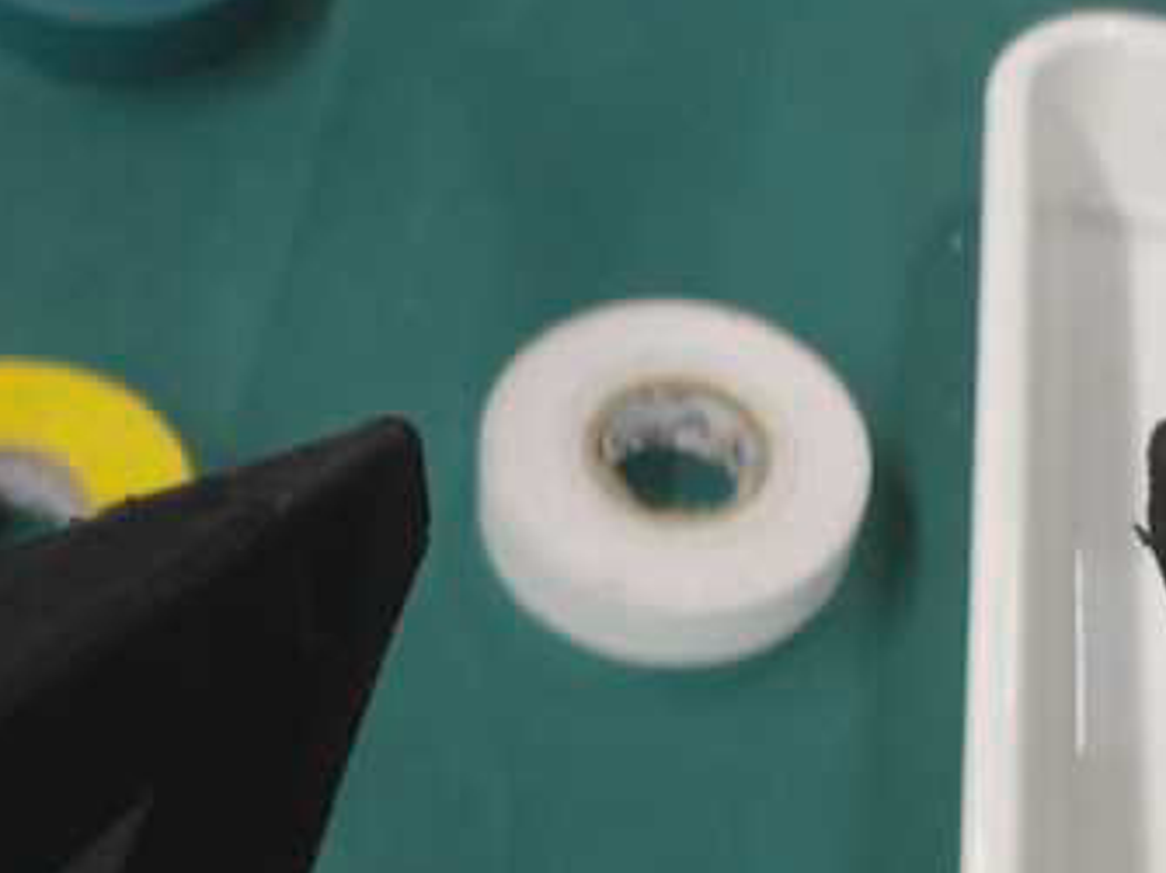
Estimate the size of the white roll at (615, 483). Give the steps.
Physical size ~ 7.5 cm
Endpoints: (478, 483), (868, 483)
Size in pixels = 868 - 478 = 390 px
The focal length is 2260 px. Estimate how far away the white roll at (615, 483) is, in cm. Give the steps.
Distance from the camera = focal length * physical size / size in pixels = 2260 * 7.5 / 390 = 43.5 cm
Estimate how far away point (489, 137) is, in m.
0.510
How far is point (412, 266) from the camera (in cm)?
48.2
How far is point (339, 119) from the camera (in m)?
0.506
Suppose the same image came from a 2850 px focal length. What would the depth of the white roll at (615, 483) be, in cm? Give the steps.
Distance from the camera = focal length * physical size / size in pixels = 2850 * 7.5 / 390 = 54.8 cm
